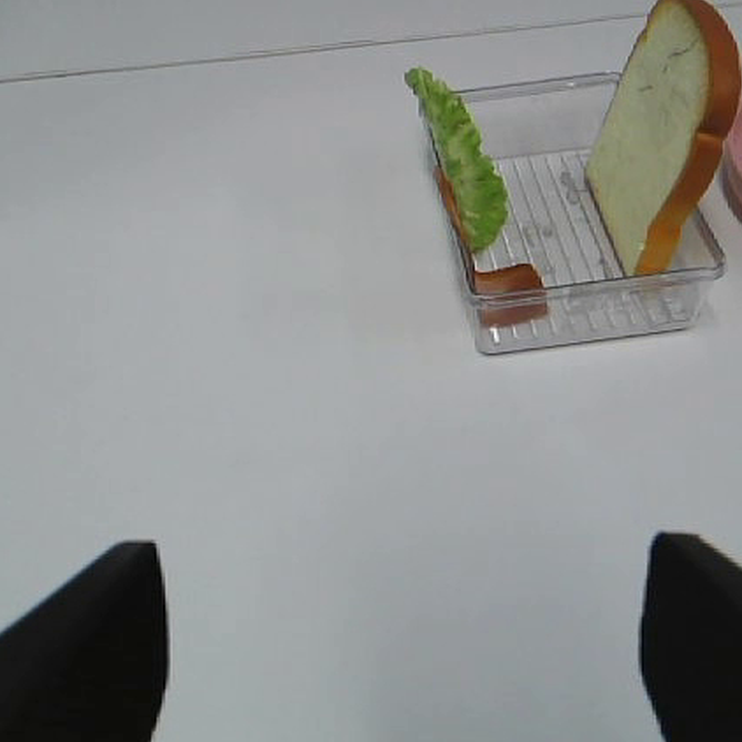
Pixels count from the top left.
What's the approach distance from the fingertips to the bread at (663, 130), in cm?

37.0

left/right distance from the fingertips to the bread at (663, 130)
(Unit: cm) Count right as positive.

14.4

